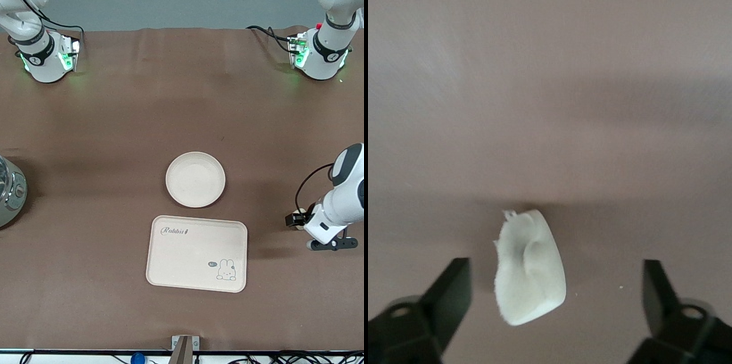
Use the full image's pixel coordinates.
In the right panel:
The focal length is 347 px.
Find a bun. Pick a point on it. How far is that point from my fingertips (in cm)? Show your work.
Where the fingertips would meet: at (555, 284), depth ≈ 16.4 cm
Bun: at (528, 268), depth ≈ 21.4 cm
Ahead = object depth - fingertip depth = 21.4 - 16.4 = 5.0 cm
Right of the fingertips ≈ -2.0 cm
Down from the fingertips ≈ 0.9 cm
Straight-line distance = sqrt(ahead^2 + right^2 + down^2) = sqrt(5.0^2 + (-2.0)^2 + 0.9^2) = 5.5 cm
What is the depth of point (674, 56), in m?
0.224
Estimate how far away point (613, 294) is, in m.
0.257
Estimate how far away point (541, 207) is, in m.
0.240
